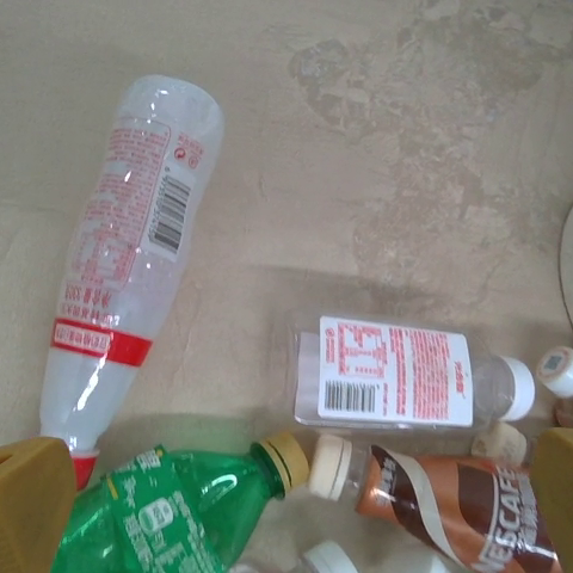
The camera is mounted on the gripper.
Horizontally speaking, is the brown bottle @ x=454, y=501 between the green bottle @ x=173, y=507 and the right edge of the image?
Yes.
Imagine looking back at the camera from the far side of the scene. Would the brown bottle @ x=454, y=501 be on your left or right compared to the green bottle @ x=173, y=507?
Left.
